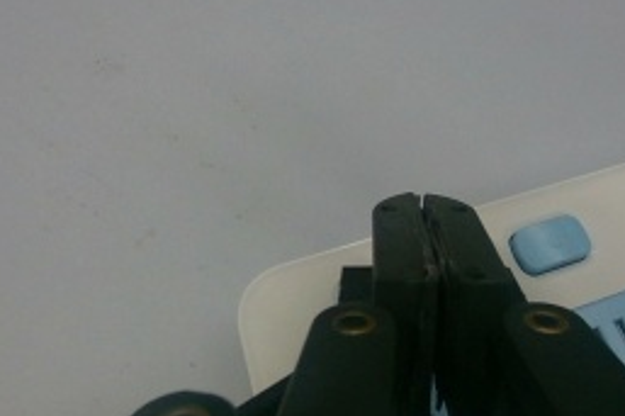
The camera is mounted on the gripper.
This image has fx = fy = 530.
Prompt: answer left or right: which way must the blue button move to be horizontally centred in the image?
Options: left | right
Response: left

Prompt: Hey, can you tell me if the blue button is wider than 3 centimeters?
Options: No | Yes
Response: No

